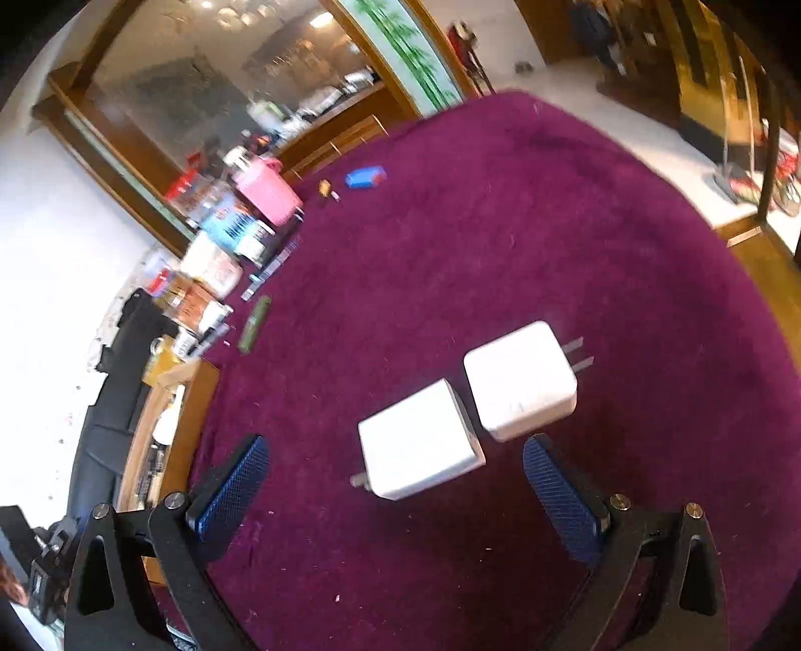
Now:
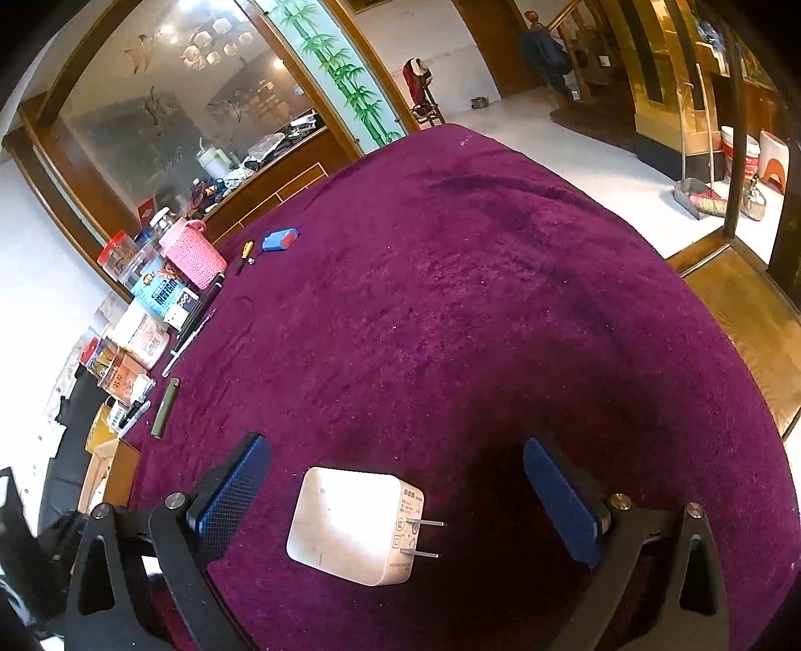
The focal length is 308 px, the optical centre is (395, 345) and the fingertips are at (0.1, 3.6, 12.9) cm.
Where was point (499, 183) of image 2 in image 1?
[578, 145]
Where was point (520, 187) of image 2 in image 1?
[596, 152]
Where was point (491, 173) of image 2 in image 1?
[569, 136]
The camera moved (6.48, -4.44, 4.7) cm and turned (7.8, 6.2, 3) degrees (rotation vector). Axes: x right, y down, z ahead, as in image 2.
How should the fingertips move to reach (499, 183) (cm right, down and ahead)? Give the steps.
In image 1: (578, 145)
Lens distortion: too large to triangulate
Estimated depth ≈ 23.1 cm
Right of the camera ≈ 9.1 cm
Down from the camera ≈ -14.2 cm
From the fingertips = (right, down, depth) − fingertips = (9.1, -14.2, 23.1) − (0.1, 3.6, 12.9) = (9.0, -17.8, 10.2) cm
Is that point where the fingertips would close? no
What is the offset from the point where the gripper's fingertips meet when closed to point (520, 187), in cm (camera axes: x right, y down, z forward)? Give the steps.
In image 1: (596, 152)
Lens distortion: too large to triangulate
Estimated depth ≈ 21.0 cm
Right of the camera ≈ 10.1 cm
Down from the camera ≈ -12.8 cm
From the fingertips = (right, down, depth) − fingertips = (10.1, -12.8, 21.0) − (0.1, 3.6, 12.9) = (10.0, -16.4, 8.1) cm
Is that point where the fingertips would close? no
